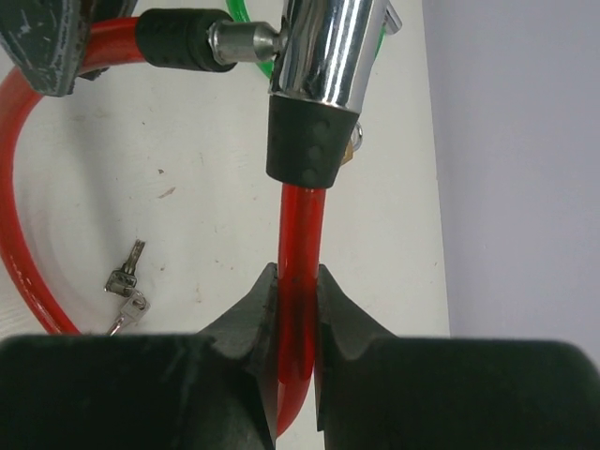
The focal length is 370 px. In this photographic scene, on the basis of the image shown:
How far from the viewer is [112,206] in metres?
0.246

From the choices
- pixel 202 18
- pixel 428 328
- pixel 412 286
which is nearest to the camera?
pixel 202 18

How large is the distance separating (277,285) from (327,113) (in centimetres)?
5.4

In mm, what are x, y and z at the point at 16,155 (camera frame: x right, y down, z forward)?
(-164, -42, 207)

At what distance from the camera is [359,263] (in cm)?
45.7

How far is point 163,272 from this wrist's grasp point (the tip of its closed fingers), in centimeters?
16.2

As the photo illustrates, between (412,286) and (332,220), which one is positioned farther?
(412,286)

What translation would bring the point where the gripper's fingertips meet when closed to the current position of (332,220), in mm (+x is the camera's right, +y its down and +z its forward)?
(36, -25, 266)

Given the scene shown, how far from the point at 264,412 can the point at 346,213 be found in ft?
1.219

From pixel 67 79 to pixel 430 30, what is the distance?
0.600m

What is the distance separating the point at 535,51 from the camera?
1.634ft

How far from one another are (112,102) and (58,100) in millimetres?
32

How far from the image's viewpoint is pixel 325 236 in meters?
0.408

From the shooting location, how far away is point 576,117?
0.491 meters

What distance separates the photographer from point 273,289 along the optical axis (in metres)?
0.112

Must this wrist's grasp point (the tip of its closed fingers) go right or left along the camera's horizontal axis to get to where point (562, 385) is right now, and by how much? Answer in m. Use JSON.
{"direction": "right", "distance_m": 0.024}

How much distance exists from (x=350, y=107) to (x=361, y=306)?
39.6 cm

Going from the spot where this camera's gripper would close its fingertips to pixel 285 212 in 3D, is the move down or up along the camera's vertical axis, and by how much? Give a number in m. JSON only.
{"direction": "up", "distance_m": 0.022}

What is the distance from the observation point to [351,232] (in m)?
0.441

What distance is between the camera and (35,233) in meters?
0.215

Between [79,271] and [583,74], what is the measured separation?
0.609m

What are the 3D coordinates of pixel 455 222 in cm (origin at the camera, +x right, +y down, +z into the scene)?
(27.3, -0.9, 64.6)

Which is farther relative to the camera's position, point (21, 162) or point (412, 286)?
point (412, 286)

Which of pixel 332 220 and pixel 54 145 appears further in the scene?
pixel 332 220

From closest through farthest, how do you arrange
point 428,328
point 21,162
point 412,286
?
point 21,162, point 412,286, point 428,328

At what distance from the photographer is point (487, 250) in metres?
0.624

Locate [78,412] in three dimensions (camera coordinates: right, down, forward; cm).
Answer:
(-1.9, 1.6, 3.0)
